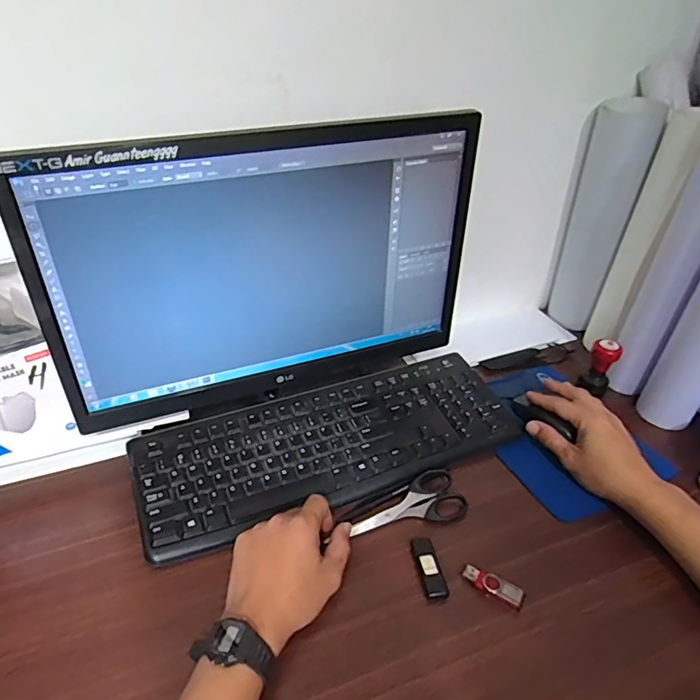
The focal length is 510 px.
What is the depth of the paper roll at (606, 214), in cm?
74.2
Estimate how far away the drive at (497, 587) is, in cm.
46.3
